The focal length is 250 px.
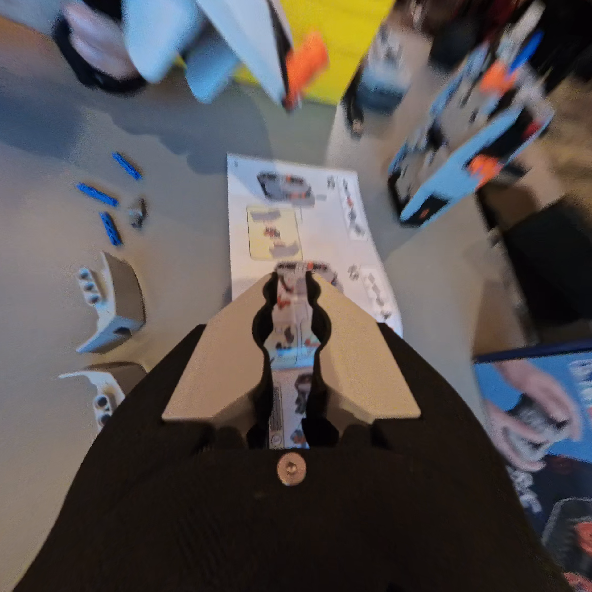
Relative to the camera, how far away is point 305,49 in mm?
89

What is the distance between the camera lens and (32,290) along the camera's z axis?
0.14 m

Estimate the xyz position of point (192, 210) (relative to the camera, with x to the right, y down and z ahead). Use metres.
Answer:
(-0.078, -0.065, 0.189)

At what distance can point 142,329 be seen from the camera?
153 mm

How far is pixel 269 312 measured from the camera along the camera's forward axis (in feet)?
0.35

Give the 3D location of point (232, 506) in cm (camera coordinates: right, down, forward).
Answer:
(-1.2, 3.8, 4.5)

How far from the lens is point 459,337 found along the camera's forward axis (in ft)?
0.73

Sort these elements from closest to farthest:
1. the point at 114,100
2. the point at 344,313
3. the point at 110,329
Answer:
the point at 344,313 → the point at 110,329 → the point at 114,100

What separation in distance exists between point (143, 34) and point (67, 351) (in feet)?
0.52

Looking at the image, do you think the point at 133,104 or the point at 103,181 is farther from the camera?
the point at 133,104

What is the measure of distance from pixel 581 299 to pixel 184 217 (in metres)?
0.40

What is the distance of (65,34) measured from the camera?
0.14 meters

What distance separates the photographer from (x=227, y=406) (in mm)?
66

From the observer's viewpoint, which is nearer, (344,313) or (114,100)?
(344,313)

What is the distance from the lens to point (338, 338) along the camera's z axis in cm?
8.8

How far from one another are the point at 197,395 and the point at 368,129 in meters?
0.32

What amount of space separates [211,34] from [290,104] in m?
0.07

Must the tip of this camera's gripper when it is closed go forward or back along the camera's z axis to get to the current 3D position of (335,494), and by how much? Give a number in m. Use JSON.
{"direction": "back", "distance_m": 0.107}

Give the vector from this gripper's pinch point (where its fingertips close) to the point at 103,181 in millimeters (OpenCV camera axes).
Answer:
(-135, -68, 23)

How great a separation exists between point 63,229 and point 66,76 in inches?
5.50

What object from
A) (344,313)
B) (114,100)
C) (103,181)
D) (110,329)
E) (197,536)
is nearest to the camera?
(197,536)

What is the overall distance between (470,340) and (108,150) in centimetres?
33.5

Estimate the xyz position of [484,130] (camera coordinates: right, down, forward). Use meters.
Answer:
(0.118, -0.103, 0.155)

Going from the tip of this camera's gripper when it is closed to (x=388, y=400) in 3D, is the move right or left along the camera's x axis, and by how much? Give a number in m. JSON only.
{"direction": "right", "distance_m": 0.027}

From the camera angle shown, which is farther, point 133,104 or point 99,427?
point 133,104

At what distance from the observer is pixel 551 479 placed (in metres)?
0.16

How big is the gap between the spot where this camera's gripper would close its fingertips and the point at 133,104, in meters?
0.20
